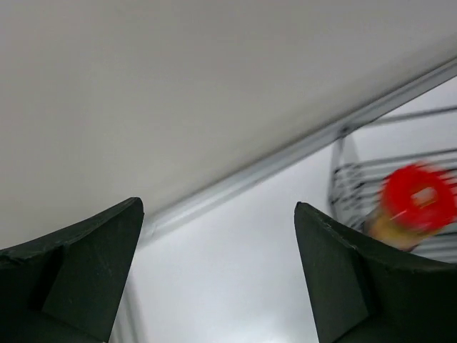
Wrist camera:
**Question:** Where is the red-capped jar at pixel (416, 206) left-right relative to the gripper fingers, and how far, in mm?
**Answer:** 184 millimetres right

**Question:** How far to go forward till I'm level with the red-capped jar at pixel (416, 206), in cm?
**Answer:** 6 centimetres

